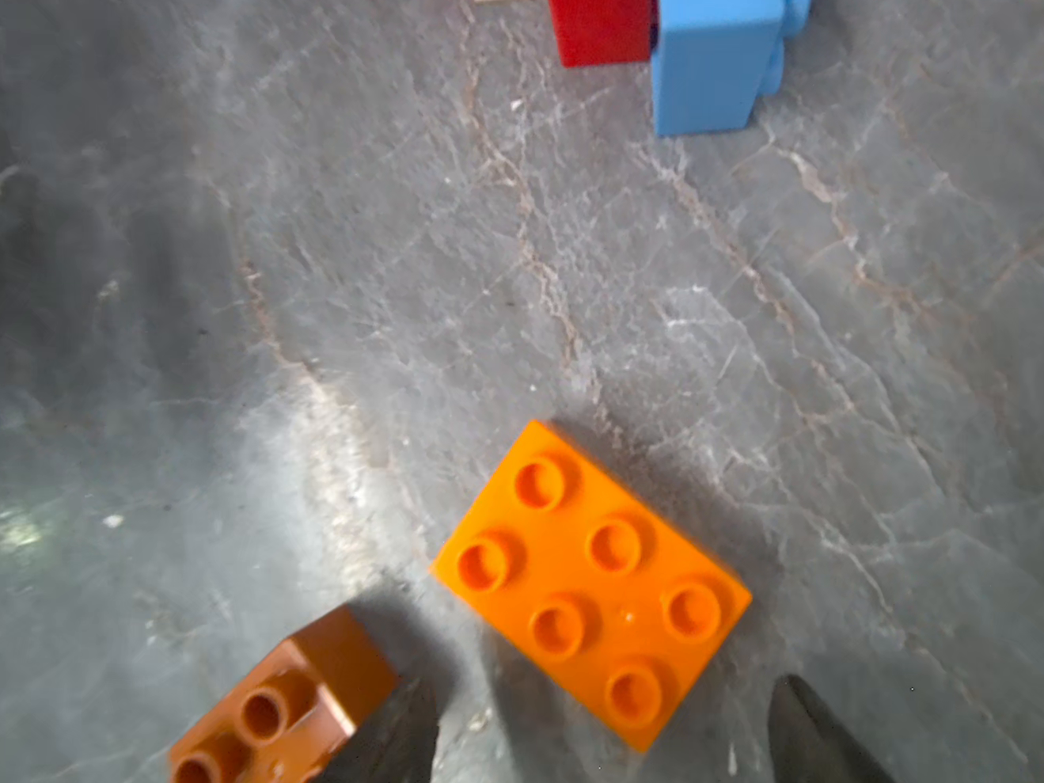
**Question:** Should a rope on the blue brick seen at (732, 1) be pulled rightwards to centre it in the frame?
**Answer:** no

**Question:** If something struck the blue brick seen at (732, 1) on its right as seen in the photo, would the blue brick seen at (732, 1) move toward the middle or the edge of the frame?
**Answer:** the middle

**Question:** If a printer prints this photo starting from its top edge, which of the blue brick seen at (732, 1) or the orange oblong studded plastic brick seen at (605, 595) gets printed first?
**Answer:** the blue brick

